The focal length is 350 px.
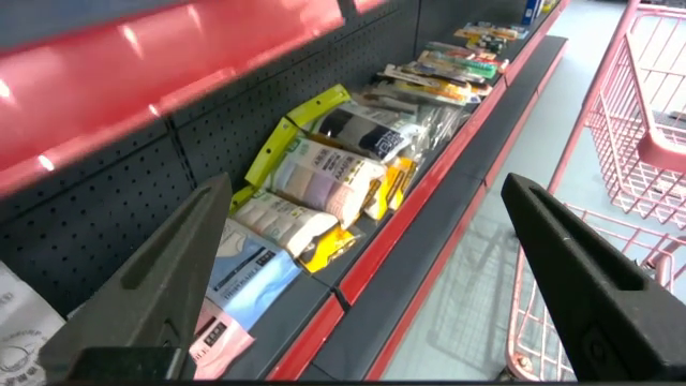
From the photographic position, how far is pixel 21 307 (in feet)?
1.236

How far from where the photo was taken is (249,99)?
2.169ft

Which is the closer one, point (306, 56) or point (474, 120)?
point (306, 56)

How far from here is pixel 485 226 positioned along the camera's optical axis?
128.9cm

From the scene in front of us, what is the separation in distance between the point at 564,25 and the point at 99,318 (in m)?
3.665

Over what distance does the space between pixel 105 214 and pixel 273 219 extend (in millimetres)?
242

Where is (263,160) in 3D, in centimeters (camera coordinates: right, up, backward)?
(-15.5, 7.6, -69.5)

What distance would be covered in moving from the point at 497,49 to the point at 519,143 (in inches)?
23.97

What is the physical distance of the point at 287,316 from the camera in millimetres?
498

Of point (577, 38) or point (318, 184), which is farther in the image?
point (577, 38)

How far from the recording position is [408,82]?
95.6cm

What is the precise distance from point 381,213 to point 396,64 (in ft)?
2.063

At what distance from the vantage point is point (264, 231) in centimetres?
56.3

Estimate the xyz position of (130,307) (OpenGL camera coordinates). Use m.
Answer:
(-0.047, -0.024, -0.078)

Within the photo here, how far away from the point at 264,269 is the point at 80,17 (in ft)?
1.309

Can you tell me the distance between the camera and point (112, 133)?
0.150 m

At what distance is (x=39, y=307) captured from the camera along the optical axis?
384 mm

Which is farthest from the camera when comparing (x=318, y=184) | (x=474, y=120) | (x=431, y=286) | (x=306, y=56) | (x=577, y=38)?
(x=577, y=38)

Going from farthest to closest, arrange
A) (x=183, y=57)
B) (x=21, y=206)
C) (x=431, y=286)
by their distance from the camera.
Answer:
1. (x=431, y=286)
2. (x=21, y=206)
3. (x=183, y=57)

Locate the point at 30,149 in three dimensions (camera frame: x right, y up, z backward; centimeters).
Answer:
(-11.7, 1.9, -13.3)

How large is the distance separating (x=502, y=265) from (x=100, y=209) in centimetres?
112.4

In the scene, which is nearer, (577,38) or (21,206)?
(21,206)

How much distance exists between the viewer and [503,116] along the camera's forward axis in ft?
4.989
